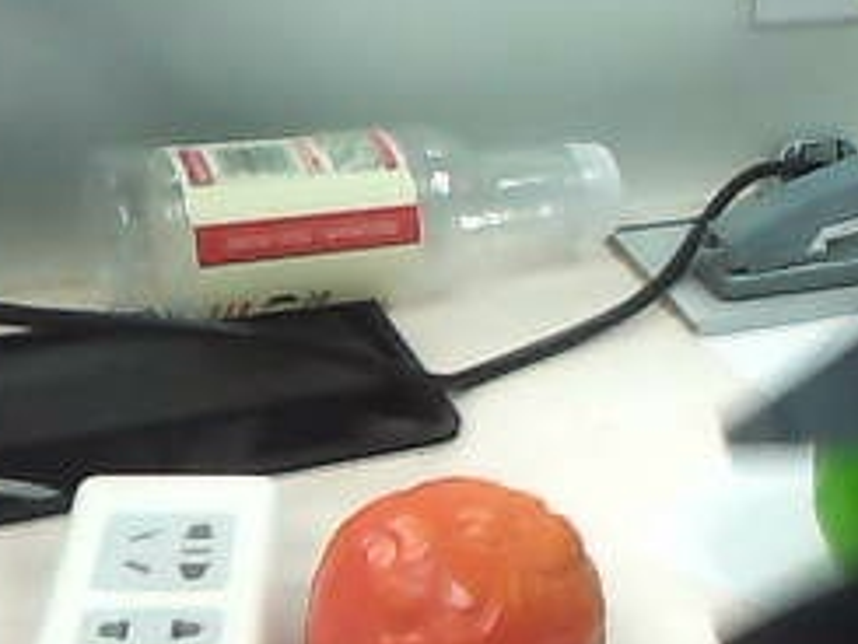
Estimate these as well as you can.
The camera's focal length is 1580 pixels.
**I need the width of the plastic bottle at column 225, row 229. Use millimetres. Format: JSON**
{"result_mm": 61}

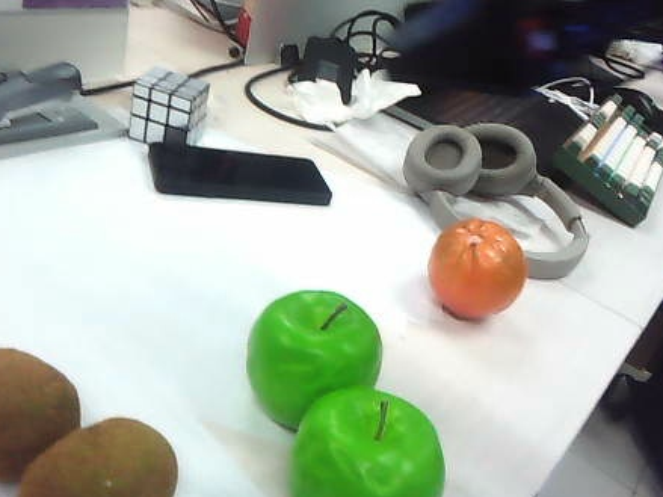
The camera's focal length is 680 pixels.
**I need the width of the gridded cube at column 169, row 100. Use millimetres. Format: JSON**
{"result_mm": 69}

